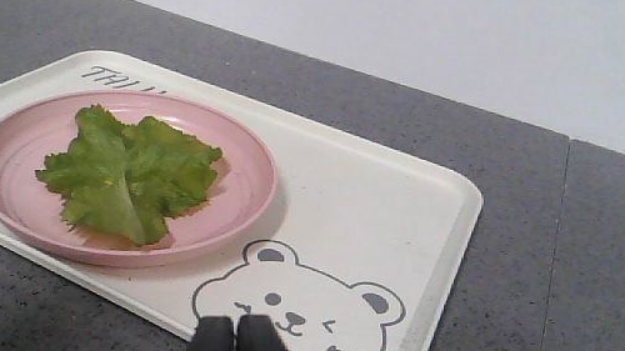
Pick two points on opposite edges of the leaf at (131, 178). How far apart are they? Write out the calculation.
Actual size ≈ 9.8 cm
Endpoints: (68, 151), (193, 206)
Size in pixels = √((193 - 68)² + (206 - 151)²) = 137 px
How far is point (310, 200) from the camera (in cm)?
45.6
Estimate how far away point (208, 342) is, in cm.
10.3
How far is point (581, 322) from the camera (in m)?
0.39
